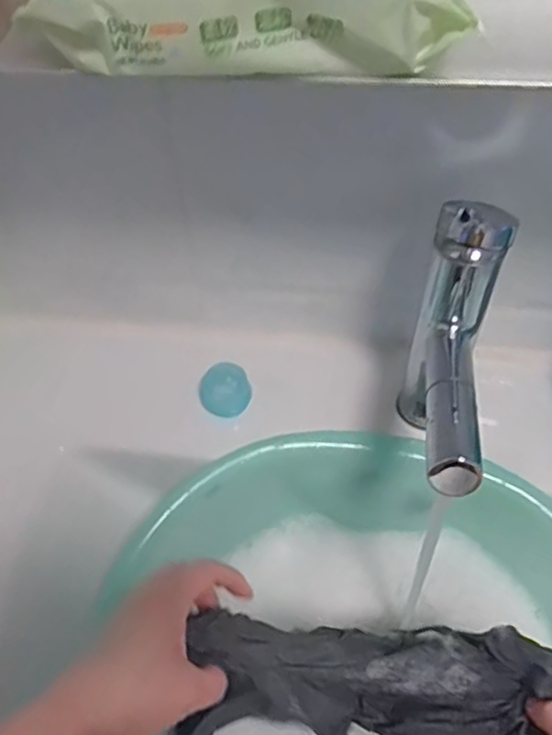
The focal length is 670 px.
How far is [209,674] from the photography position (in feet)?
1.244

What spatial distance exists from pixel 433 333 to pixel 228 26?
0.250 m

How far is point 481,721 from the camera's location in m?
0.385

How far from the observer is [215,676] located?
384 millimetres

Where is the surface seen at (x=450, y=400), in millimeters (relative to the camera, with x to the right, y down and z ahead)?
(106, 21, 410)

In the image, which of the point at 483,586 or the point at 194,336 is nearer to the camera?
the point at 483,586

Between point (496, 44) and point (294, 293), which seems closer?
point (496, 44)

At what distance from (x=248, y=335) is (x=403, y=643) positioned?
0.325 metres

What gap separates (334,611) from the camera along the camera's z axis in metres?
0.549

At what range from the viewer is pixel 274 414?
65.0 cm

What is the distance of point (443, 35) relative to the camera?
286 mm

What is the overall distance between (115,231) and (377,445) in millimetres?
306

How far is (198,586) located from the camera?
15.69 inches

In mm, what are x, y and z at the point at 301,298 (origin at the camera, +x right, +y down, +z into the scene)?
(22, -60, 605)

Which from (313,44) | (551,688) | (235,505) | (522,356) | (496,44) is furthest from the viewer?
(522,356)

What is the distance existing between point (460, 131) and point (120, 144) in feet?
0.888

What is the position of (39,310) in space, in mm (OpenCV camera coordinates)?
(-238, -56, 671)

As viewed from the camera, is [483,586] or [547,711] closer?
[547,711]

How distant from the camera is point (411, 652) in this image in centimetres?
39.3

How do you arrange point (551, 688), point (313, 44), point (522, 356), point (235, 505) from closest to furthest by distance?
point (313, 44), point (551, 688), point (235, 505), point (522, 356)

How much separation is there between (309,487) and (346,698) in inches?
7.59

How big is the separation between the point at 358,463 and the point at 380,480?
0.078 feet

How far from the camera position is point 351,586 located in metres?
0.560
